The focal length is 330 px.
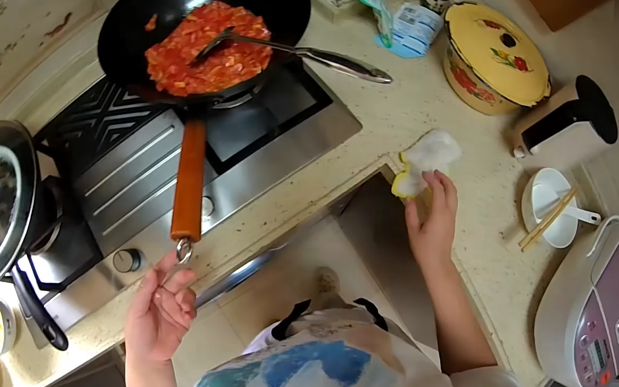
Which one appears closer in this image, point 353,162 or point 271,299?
point 353,162

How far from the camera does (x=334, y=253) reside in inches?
53.98

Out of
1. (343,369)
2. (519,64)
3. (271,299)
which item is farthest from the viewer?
(271,299)

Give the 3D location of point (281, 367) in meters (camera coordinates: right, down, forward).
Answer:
(-0.022, 0.166, 0.280)

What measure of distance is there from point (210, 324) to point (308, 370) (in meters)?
0.952

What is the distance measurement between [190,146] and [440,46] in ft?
1.942

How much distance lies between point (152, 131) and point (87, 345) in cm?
43.0

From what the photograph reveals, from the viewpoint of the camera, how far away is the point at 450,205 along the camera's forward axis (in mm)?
441

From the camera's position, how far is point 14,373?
15.63 inches

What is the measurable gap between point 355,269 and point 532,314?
2.940 ft

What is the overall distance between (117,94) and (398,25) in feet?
2.048

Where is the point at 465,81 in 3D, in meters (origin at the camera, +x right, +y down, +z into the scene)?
(0.307, -0.218, 0.548)

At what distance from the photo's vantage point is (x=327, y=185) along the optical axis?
546 millimetres

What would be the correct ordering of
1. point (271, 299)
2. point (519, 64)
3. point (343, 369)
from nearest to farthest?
point (343, 369)
point (519, 64)
point (271, 299)

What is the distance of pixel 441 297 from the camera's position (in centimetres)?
40.8

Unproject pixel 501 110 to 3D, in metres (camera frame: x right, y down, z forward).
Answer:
(0.422, -0.187, 0.599)

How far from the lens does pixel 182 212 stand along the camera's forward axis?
0.302 m

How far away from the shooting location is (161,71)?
48.5cm

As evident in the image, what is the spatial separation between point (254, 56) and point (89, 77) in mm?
421

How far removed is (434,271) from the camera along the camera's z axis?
0.421m

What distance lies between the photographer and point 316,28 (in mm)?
619

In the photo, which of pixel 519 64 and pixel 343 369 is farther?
pixel 519 64
